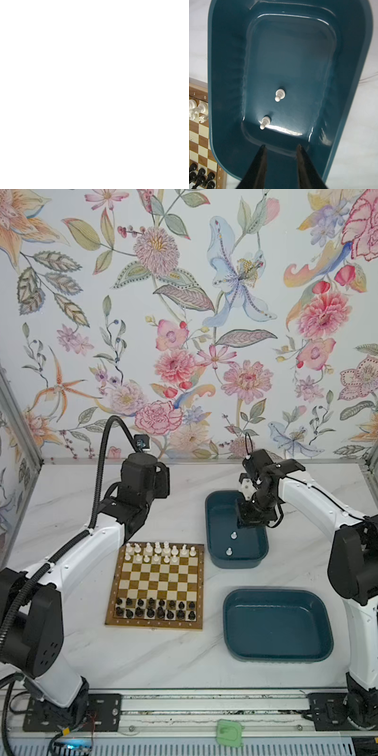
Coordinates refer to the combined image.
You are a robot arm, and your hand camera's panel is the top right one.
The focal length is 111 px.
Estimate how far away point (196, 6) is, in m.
0.197
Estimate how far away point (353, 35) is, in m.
0.111
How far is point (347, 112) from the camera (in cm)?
10.9
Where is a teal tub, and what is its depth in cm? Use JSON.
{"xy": [228, 80], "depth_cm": 16.6}
